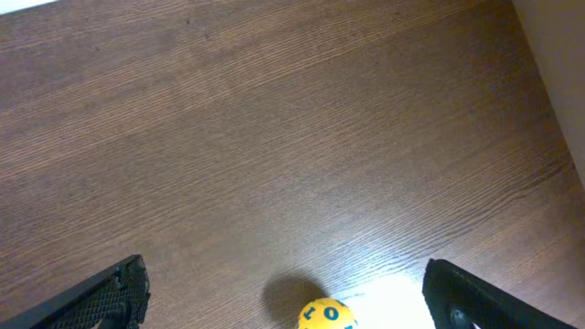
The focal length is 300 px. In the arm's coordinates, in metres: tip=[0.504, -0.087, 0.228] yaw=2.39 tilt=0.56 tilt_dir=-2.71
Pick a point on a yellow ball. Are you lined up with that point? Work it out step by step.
Yellow ball: at (325, 314)
Going straight down, the gripper lands at: (241, 213)
Gap right in the picture ~ 0.080 m
Gap up in the picture ~ -0.094 m
Picture right, in the arm's axes = (cos(yaw), sin(yaw)) = (cos(2.39), sin(2.39)) = (-0.731, 0.683)
Picture up, in the arm's axes = (-sin(yaw), cos(yaw)) = (-0.683, -0.731)
Move = gap right * picture right + gap up * picture up = 0.080 * (-0.731, 0.683) + (-0.094) * (-0.683, -0.731) = (0.006, 0.123) m
New position = tip + move = (0.504, -0.087) + (0.006, 0.123) = (0.510, 0.036) m
Distance to move = sqrt(0.006**2 + 0.123**2) = 0.123 m
Lined up (within 0.02 m)? 0.123 >= 0.02, so no
